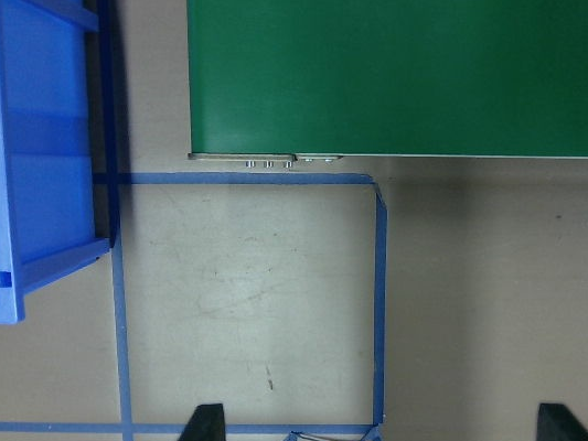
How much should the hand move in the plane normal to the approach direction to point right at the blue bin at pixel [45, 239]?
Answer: Move the gripper 23.5 cm left and 2.6 cm up.
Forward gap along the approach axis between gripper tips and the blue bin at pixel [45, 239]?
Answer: 21.8 cm along the approach axis.
